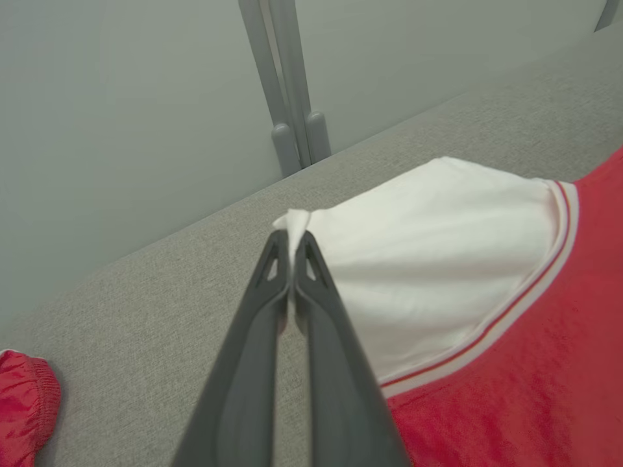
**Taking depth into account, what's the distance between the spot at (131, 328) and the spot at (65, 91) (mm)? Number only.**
364

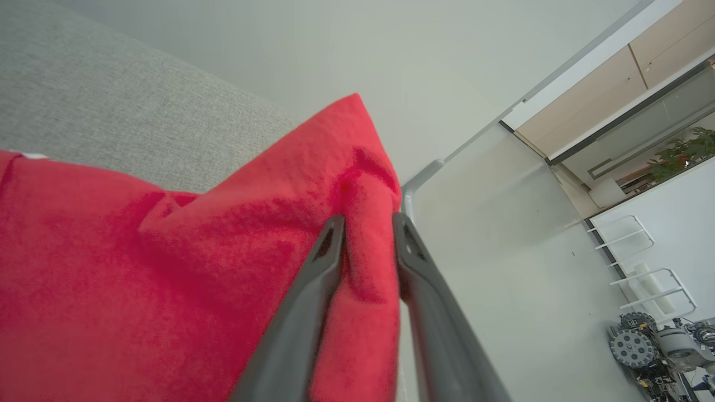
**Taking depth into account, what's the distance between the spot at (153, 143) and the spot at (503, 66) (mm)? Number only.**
682

